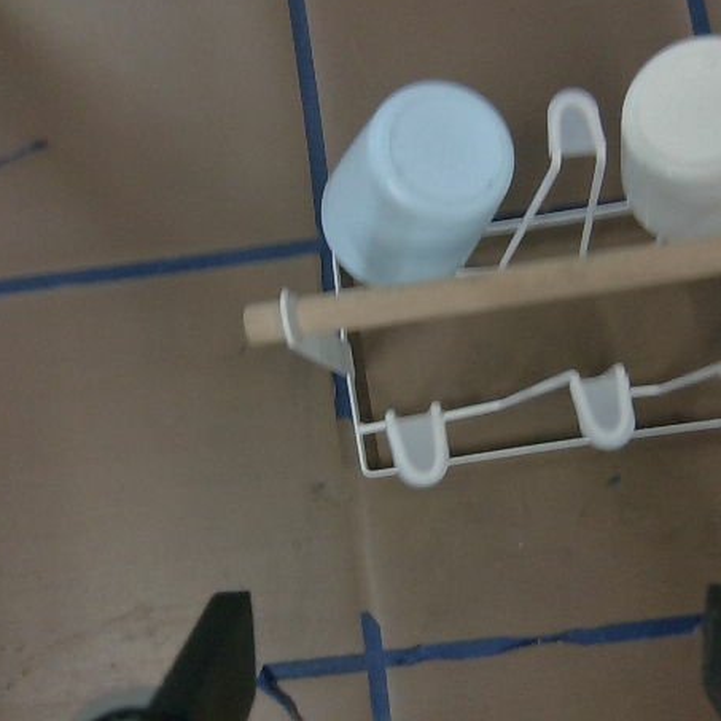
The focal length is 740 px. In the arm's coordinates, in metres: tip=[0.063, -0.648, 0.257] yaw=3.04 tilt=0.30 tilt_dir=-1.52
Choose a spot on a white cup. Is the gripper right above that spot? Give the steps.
White cup: at (419, 187)
Going straight down, the gripper lands at: (467, 528)
Offset right in the picture ≈ -0.014 m
Offset up in the picture ≈ 0.131 m
Picture right, in the arm's axes = (cos(yaw), sin(yaw)) = (cos(3.04), sin(3.04)) = (-0.995, 0.101)
Picture up, in the arm's axes = (-sin(yaw), cos(yaw)) = (-0.101, -0.995)
Move = offset right × picture right + offset up × picture up = -0.014 × (-0.995, 0.101) + 0.131 × (-0.101, -0.995) = (0.001, -0.132) m
New position = tip + move = (0.063, -0.648) + (0.001, -0.132) = (0.064, -0.780) m
Length of the move = √(0.001² + (-0.132)²) = 0.132 m
Lined up (within 0.02 m)? 0.132 ≥ 0.02, so no
